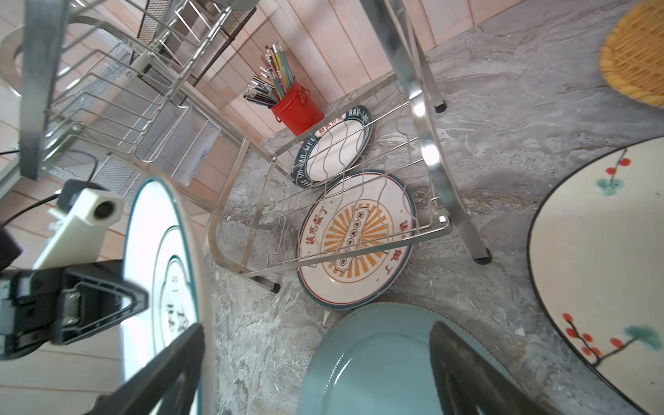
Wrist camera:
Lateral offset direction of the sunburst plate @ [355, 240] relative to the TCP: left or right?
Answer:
Right.
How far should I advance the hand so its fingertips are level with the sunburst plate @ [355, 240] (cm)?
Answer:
Estimated 21.8 centimeters.
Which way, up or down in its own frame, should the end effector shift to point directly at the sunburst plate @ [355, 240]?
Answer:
Shift down.
